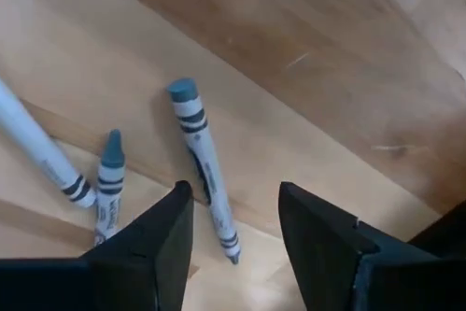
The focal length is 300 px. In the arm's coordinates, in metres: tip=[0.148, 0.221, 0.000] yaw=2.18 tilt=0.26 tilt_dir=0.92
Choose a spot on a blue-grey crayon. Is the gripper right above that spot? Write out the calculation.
Blue-grey crayon: at (204, 175)
Where the gripper would land: (237, 172)
Offset right in the picture ≈ -0.013 m
Offset up in the picture ≈ 0.003 m
Picture right, in the arm's axes = (cos(yaw), sin(yaw)) = (cos(2.18), sin(2.18)) = (-0.572, 0.820)
Picture up, in the arm's axes = (-sin(yaw), cos(yaw)) = (-0.820, -0.572)
Move = offset right × picture right + offset up × picture up = -0.013 × (-0.572, 0.820) + 0.003 × (-0.820, -0.572) = (0.005, -0.012) m
Goal = tip + move = (0.148, 0.221) + (0.005, -0.012) = (0.153, 0.209) m
Length of the move = √(0.005² + (-0.012)²) = 0.013 m
Lined up (within 0.02 m)? 0.013 < 0.02, so yes
